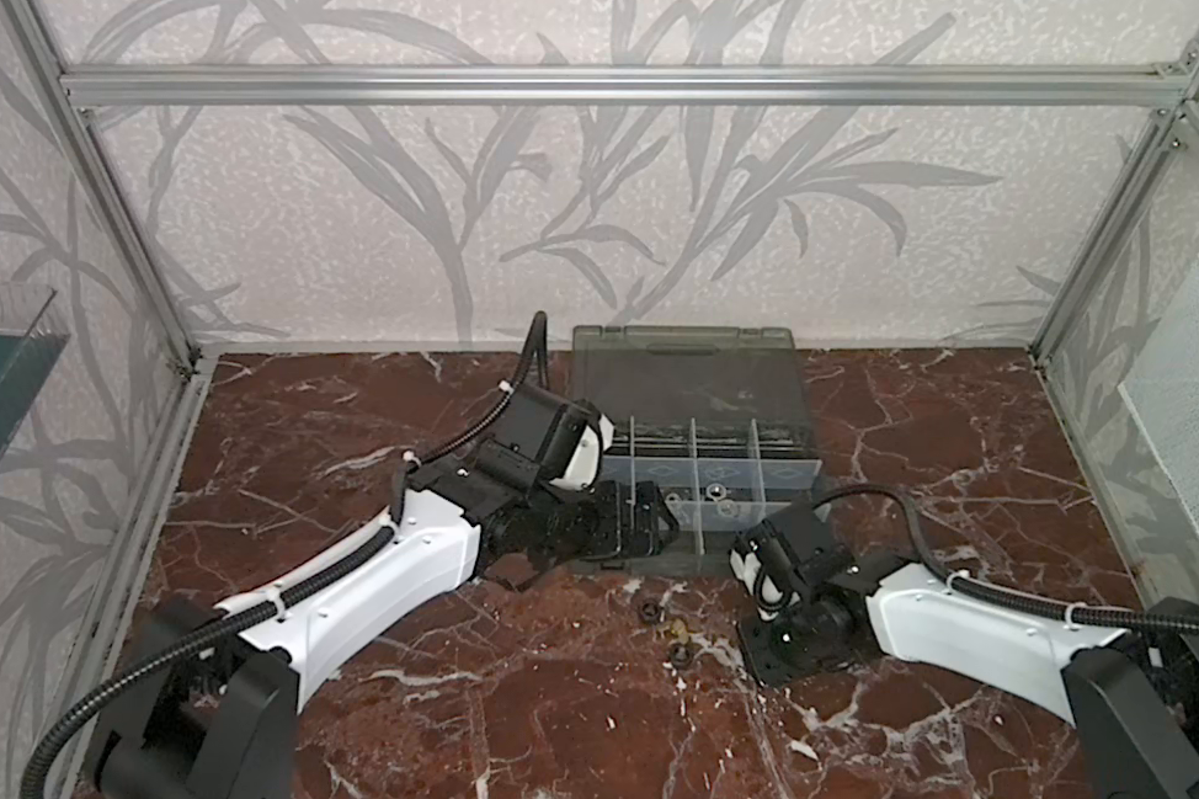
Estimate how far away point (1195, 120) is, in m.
0.95
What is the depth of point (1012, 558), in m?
1.03
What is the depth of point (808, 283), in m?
1.22
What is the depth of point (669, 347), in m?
1.24
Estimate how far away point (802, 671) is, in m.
0.84
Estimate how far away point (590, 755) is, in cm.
88.8
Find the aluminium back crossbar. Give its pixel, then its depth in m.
(655, 86), 0.990 m
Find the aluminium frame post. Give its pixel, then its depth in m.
(1103, 239), 1.114 m
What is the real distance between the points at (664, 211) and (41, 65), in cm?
69.1
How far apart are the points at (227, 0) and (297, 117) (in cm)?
13.6
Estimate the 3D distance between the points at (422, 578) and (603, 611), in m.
0.44
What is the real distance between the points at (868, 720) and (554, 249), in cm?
66.7
